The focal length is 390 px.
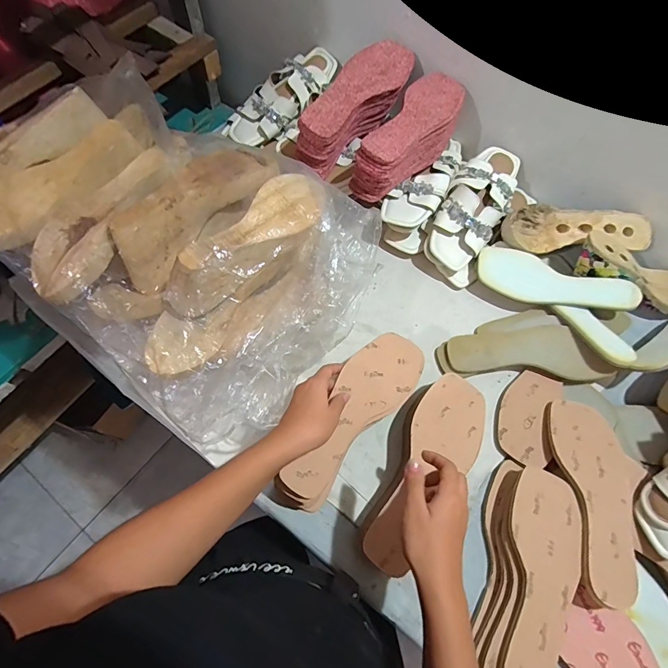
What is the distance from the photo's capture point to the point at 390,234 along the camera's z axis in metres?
0.686

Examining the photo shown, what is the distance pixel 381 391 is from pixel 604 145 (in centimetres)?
55.2

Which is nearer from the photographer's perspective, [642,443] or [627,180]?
[642,443]

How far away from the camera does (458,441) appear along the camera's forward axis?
49.5cm

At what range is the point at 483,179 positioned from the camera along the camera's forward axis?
65.1 cm

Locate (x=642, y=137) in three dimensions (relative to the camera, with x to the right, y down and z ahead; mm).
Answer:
(476, -303, 604)

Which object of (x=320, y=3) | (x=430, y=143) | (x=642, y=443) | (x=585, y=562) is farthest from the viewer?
(x=320, y=3)

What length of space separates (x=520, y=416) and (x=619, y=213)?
0.375m

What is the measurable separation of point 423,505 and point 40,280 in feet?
1.515

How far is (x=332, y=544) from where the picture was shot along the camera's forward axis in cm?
49.1

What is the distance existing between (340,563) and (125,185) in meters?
0.513

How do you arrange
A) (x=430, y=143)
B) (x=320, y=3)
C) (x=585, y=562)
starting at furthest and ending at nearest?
(x=320, y=3) > (x=430, y=143) > (x=585, y=562)

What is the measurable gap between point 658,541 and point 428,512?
323mm

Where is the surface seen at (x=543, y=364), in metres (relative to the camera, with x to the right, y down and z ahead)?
(0.304, 0.044, 0.568)

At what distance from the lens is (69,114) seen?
1.629 ft

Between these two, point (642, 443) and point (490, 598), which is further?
point (642, 443)

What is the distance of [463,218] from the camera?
0.621 m

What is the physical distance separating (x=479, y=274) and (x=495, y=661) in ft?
1.671

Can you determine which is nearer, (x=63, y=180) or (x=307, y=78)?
(x=63, y=180)

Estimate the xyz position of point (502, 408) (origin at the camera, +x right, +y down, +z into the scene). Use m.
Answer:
(0.243, 0.107, 0.566)

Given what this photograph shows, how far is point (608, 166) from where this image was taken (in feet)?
2.116

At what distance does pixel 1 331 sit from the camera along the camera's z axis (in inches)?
29.82

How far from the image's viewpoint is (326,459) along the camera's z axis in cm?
46.8
